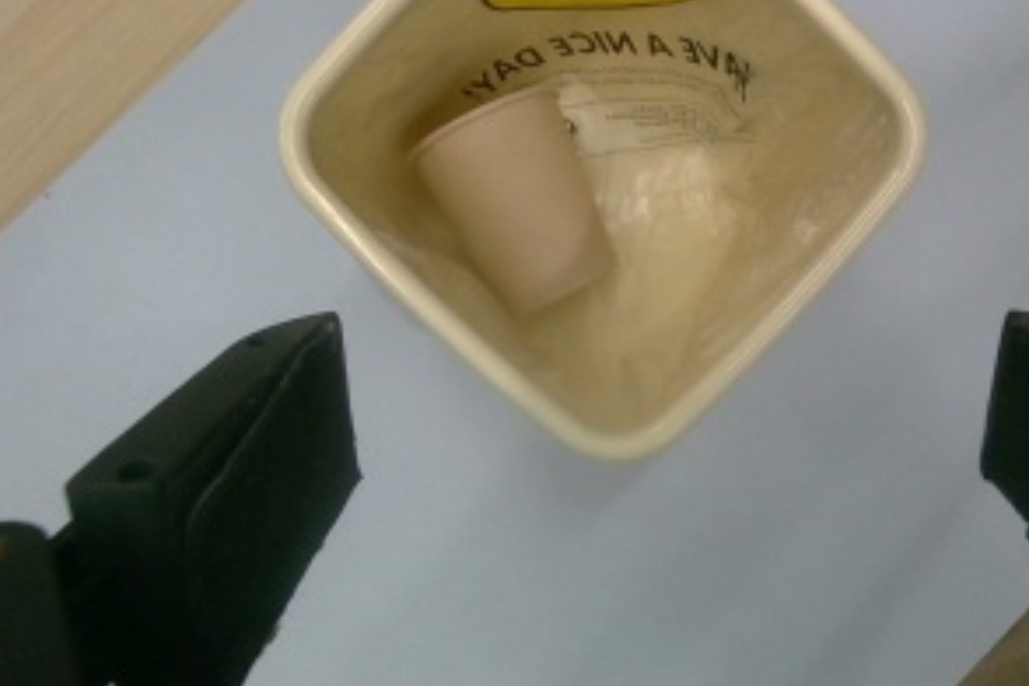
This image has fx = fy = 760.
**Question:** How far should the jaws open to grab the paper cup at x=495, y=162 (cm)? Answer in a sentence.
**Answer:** The paper cup at x=495, y=162 measures 5.8 cm across.

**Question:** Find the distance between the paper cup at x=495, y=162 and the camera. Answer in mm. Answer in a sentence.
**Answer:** The paper cup at x=495, y=162 appears at a camera distance of 302 mm.

